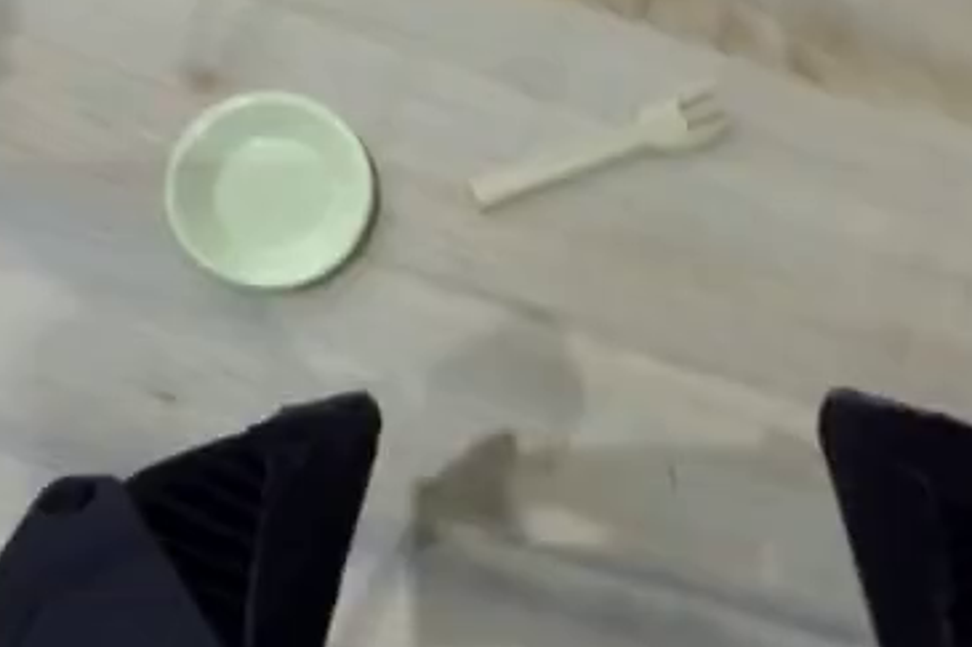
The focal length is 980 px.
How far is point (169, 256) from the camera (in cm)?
38.8
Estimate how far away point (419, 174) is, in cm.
40.1
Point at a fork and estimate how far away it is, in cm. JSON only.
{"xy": [600, 153], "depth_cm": 40.4}
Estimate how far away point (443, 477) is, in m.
0.387
